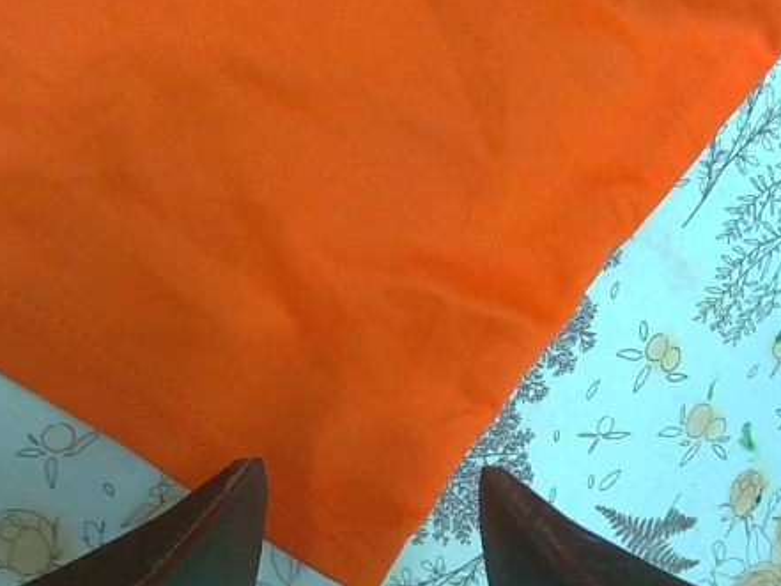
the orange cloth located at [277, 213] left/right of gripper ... Left
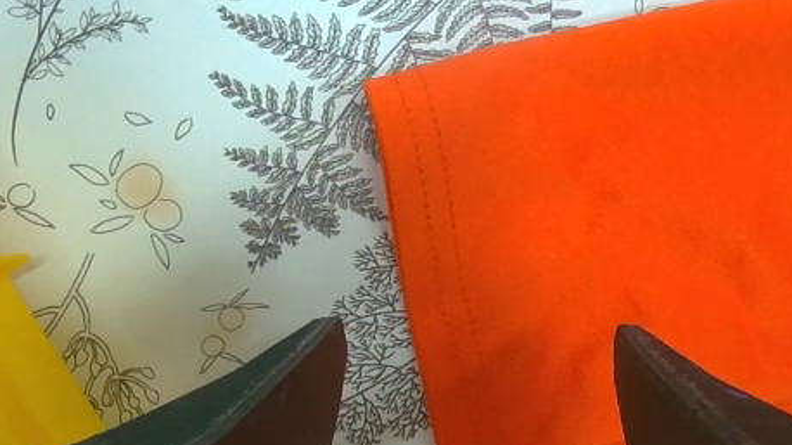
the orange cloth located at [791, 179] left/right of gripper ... Right
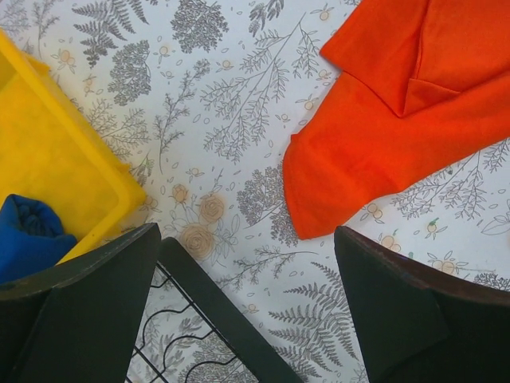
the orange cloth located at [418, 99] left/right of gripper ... Right
